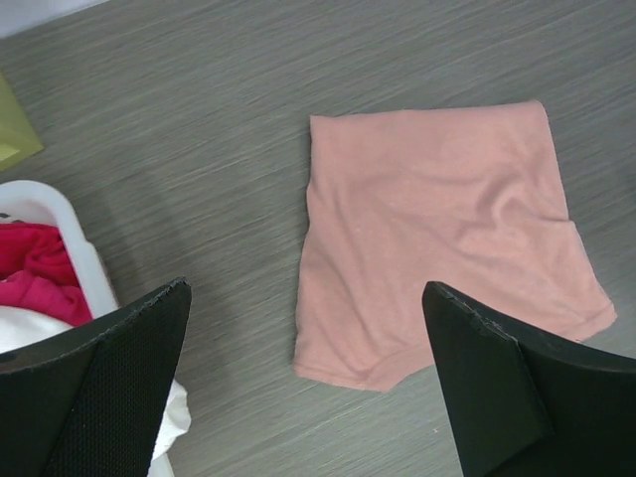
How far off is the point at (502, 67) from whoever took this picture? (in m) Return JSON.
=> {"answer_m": 0.409}
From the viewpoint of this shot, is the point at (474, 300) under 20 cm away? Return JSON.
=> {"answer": true}
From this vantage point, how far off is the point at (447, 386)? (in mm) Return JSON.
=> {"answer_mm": 126}
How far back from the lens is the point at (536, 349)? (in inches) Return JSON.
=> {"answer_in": 3.2}
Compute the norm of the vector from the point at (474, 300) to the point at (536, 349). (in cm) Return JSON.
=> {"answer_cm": 4.1}
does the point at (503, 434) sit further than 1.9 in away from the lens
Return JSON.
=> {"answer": true}
